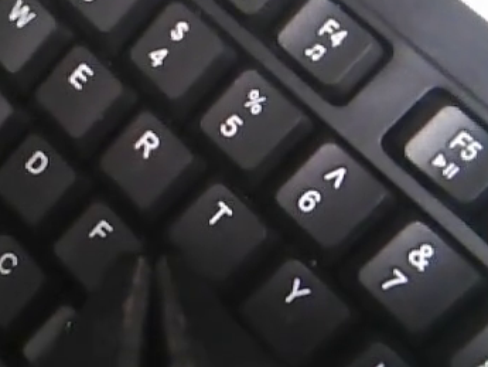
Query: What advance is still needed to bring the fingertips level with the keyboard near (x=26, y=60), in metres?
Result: About 0.039 m.
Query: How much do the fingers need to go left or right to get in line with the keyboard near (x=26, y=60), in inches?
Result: Left by 1.0 in.
